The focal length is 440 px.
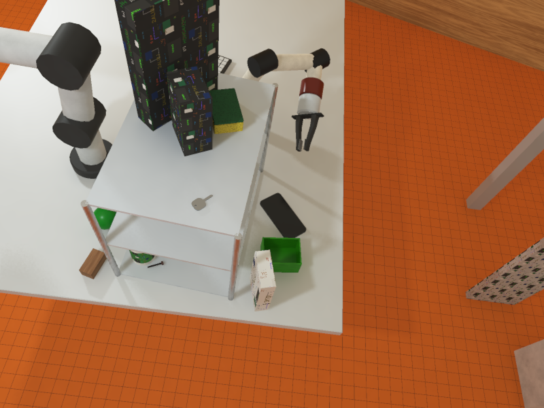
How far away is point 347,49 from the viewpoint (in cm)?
274.6

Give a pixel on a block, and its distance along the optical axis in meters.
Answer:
(92, 263), 1.175 meters

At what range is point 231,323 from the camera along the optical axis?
1786 mm

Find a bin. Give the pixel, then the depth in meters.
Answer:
(283, 253), 1.289 meters

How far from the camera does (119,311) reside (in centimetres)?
175.6

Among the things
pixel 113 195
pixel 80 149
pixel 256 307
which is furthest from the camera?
pixel 80 149

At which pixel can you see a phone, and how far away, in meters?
(283, 216), 1.348 meters

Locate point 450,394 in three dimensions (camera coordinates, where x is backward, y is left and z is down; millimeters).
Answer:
(-1744, -706, 754)

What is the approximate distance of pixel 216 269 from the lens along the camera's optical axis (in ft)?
4.053

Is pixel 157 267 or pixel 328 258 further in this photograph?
pixel 328 258

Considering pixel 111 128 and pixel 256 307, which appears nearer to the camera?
pixel 256 307

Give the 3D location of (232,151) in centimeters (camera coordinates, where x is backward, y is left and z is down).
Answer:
(-99.5, 8.8, -11.9)

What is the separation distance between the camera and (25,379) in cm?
159.3

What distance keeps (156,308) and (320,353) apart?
84.5 centimetres

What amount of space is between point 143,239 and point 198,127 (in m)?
0.325

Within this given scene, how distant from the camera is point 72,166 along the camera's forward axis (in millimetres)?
1325

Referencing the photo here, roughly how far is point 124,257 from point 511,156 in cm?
163.4

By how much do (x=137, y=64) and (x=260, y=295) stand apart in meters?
0.595

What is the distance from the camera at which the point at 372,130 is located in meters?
2.422

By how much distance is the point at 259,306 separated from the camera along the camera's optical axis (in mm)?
1160

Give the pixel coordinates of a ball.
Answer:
(105, 217)
